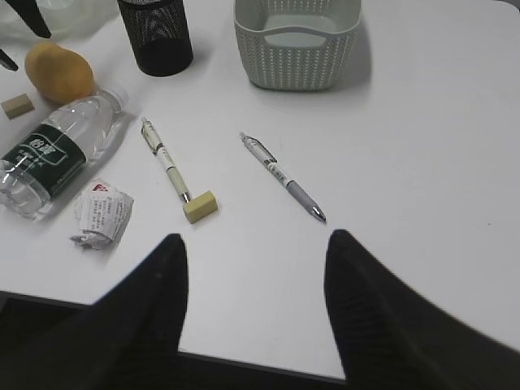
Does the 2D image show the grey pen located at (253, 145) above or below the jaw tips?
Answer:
above
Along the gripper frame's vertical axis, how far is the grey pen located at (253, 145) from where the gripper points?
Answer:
7.5 cm down
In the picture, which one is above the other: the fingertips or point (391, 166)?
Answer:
point (391, 166)
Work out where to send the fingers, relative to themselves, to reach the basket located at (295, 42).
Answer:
4.9 cm right, 2.8 cm up, 36.9 cm forward
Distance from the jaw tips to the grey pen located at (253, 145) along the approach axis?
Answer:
31.9 cm
